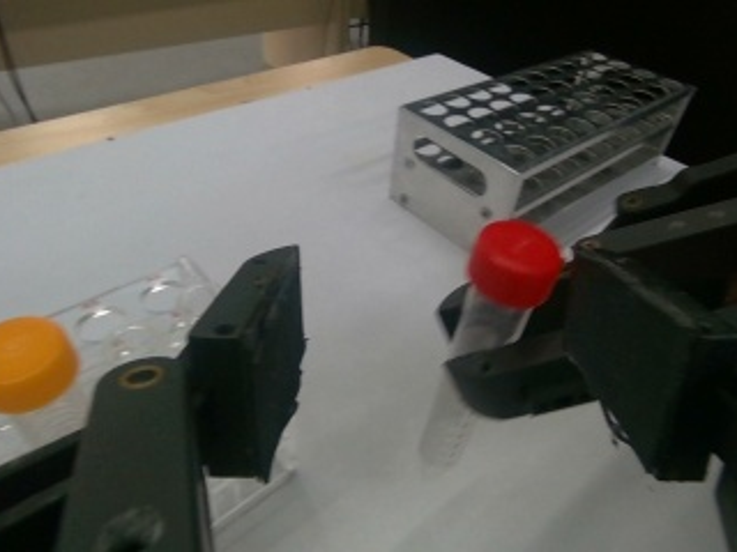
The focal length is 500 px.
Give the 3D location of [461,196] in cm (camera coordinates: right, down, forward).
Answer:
(6.0, -5.1, 31.9)

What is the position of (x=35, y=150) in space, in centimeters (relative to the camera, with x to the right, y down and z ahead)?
(-28.2, -10.7, 42.8)

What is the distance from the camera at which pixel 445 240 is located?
1.140 ft

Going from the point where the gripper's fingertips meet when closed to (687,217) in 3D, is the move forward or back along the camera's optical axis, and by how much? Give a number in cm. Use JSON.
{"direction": "forward", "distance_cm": 3.0}

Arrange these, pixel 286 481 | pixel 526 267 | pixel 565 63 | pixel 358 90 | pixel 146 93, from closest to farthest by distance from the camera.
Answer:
pixel 526 267 → pixel 286 481 → pixel 565 63 → pixel 358 90 → pixel 146 93

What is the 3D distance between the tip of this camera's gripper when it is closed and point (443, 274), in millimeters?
212

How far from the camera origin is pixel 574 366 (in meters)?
0.117

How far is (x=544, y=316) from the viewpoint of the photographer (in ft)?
0.529

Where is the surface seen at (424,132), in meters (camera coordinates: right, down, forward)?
(0.037, -0.094, 0.323)

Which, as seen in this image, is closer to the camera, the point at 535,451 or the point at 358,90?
the point at 535,451

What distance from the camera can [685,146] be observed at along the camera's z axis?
885 mm

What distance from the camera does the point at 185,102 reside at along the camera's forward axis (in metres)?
0.512

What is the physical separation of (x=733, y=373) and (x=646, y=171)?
1.393ft

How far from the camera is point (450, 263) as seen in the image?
33.0cm

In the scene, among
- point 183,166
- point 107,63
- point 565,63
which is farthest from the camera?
point 107,63

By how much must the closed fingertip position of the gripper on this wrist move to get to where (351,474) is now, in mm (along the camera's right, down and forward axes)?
(-21, 82, 109)

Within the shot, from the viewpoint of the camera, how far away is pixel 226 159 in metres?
0.403

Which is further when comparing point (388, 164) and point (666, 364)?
point (388, 164)

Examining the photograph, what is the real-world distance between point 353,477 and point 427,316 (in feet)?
0.350

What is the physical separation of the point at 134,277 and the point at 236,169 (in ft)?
0.431

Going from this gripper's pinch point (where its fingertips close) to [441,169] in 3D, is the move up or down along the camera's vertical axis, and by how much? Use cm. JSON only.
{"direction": "up", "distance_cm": 7.7}

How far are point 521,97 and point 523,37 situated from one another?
87.3 cm

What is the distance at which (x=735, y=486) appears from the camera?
6.4 cm

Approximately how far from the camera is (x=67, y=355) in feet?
0.389

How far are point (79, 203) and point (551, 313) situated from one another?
326 mm

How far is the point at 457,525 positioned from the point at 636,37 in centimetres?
98.6

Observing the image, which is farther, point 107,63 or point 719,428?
point 107,63
